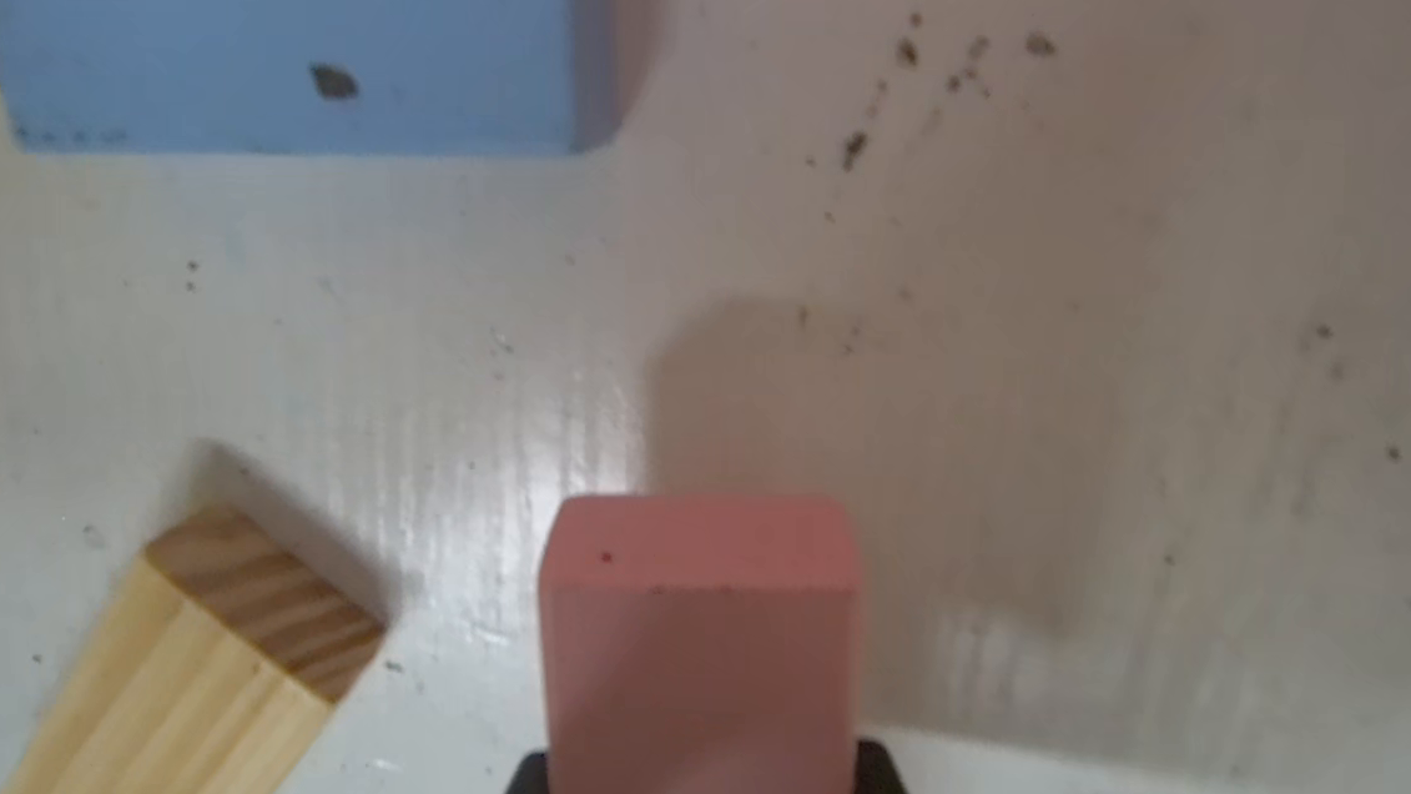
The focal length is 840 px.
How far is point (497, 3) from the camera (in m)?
0.075
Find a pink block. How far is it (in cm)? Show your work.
Pixel: (703, 622)
Opposite edges: (552, 790), (851, 790)
Size in the image = 851 − 552 = 299 px
Actual size ≈ 2.8 cm
Depth = focal length × actual size ÷ size in the image = 840 × 2.8 ÷ 299 = 7.9 cm
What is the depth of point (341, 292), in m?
0.101
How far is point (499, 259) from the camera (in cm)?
9.7
